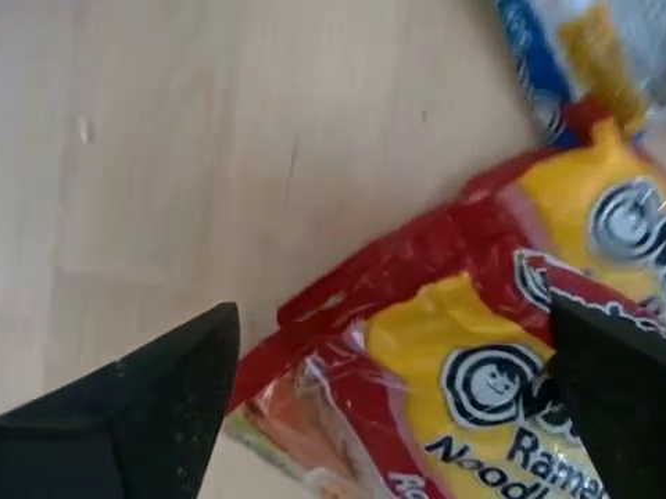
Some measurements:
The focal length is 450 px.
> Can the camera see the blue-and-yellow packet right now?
yes
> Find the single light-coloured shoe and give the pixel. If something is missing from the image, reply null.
null
